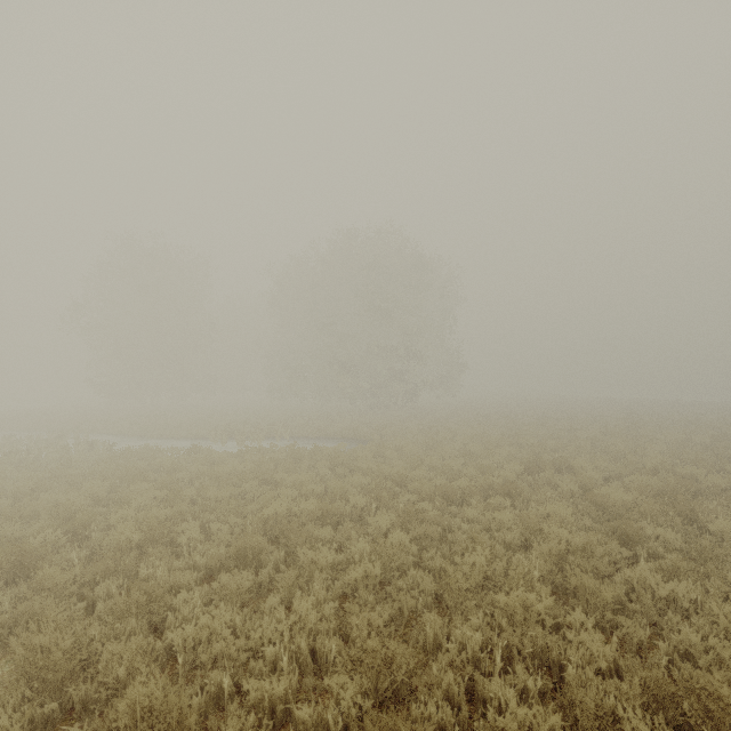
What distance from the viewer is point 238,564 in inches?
245

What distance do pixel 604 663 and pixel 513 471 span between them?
7993 millimetres

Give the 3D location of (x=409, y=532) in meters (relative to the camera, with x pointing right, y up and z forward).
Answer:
(0.90, -3.42, 7.48)

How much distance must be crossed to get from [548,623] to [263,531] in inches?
206

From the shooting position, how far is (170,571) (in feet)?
19.2

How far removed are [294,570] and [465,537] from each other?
3.46 meters

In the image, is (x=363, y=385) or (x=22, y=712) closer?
(x=22, y=712)

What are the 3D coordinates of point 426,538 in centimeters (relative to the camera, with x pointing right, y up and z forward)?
(117, -330, 697)

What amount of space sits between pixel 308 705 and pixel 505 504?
6.14 metres

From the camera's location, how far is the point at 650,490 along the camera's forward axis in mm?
8961

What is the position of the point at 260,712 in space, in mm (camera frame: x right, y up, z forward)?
(-1012, -3357, 3539)

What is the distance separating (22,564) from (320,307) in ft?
94.9

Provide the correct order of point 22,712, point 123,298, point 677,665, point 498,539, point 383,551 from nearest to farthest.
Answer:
point 22,712, point 677,665, point 383,551, point 498,539, point 123,298

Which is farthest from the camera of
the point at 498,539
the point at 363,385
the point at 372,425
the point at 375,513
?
the point at 363,385

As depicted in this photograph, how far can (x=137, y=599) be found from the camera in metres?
4.75

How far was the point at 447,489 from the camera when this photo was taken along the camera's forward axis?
9219mm

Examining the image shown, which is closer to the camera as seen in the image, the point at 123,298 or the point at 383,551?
the point at 383,551

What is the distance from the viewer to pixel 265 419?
26.4 metres

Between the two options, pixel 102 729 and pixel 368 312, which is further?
pixel 368 312

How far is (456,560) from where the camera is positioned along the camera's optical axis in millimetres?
5891

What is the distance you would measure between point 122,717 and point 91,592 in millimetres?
3657
